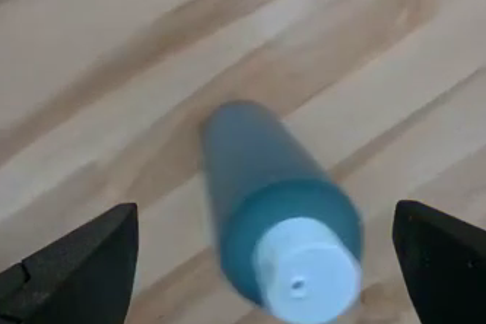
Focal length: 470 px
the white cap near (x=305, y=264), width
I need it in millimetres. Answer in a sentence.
The real-world width of the white cap near (x=305, y=264) is close to 29 mm.
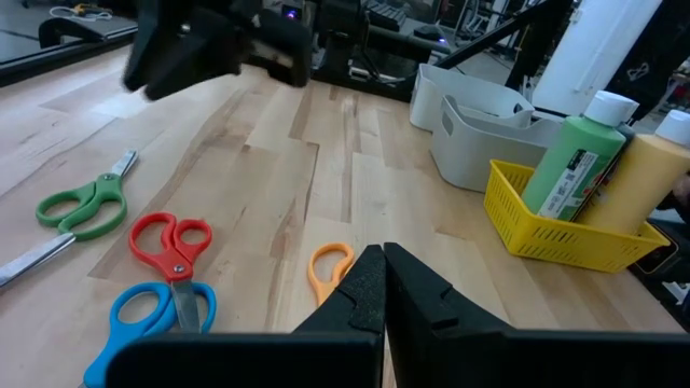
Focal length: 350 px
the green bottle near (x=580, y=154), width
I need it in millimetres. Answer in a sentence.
The real-world width of the green bottle near (x=580, y=154) is close to 48 mm.
